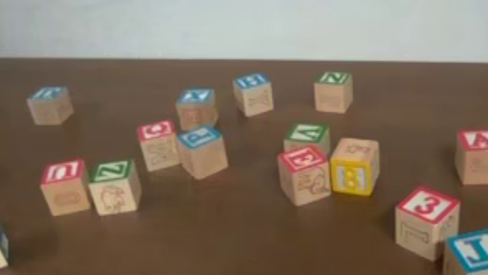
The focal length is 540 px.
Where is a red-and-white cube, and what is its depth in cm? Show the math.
Position in the image: (427, 211)
Edges: (411, 251), (440, 193)
Apparent size = √((440 - 411)² + (251 - 193)²) = 65 px
True size ≈ 4.1 cm
Depth = focal length · true size / apparent size = 540 · 4.1 / 65 = 34.1 cm
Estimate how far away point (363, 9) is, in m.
0.605
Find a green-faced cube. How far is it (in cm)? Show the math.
Position in the image: (112, 181)
Edges: (111, 162), (118, 211)
Apparent size = √((118 - 111)² + (211 - 162)²) = 49 px
True size ≈ 3.9 cm
Depth = focal length · true size / apparent size = 540 · 3.9 / 49 = 43.0 cm
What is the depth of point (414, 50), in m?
0.615
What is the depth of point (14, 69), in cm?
72.3
